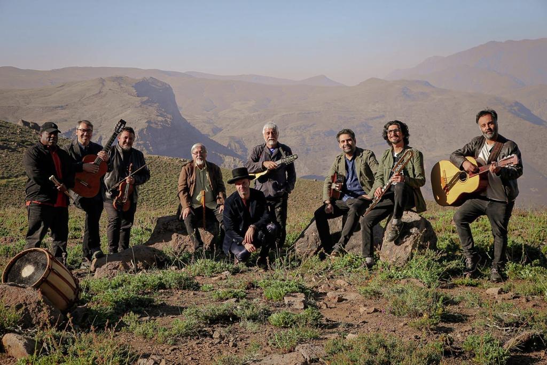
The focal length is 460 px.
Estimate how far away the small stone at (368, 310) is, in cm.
518.4
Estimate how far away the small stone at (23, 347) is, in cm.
391.4
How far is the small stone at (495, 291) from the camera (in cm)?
573.0
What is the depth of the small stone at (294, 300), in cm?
538.7
